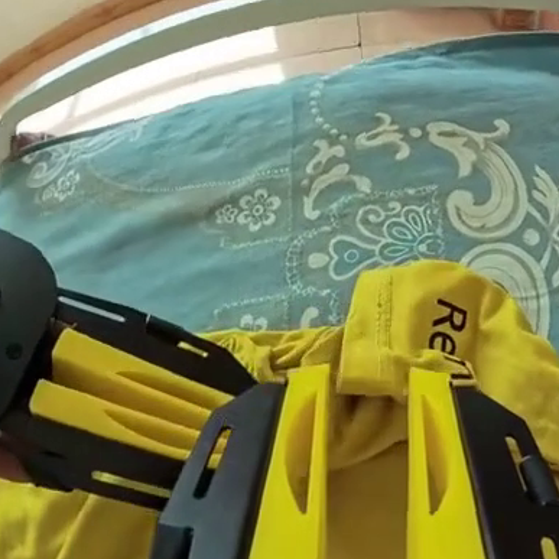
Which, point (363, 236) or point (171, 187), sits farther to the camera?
point (171, 187)

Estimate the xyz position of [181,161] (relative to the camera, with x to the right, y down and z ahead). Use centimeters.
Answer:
(-10.4, -12.5, 42.6)

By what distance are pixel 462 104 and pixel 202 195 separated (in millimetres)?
258

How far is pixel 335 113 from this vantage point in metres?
0.384

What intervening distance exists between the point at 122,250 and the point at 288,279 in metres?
0.181

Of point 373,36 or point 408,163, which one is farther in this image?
point 373,36

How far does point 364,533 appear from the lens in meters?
0.198

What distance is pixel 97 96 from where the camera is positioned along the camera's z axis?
6.320ft

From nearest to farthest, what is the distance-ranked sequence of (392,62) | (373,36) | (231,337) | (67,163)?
(231,337)
(392,62)
(67,163)
(373,36)

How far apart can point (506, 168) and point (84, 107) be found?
2.147 meters

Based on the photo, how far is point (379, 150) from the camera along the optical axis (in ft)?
1.151

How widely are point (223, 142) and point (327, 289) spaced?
20.8 centimetres

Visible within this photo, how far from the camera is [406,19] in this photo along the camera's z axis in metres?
1.473

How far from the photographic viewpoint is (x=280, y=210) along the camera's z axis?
1.165 feet

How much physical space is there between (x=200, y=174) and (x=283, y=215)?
4.41 inches

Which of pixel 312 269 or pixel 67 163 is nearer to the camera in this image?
pixel 312 269

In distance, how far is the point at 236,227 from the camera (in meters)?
0.362

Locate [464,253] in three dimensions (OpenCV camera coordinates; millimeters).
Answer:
(138, -24, 287)

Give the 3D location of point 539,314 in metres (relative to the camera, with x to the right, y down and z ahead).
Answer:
(0.183, 0.017, 0.248)

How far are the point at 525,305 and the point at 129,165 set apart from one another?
42.3 cm

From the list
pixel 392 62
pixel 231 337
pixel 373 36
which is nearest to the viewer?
pixel 231 337

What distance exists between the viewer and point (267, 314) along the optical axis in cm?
31.5

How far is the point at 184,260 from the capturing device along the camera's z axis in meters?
0.365
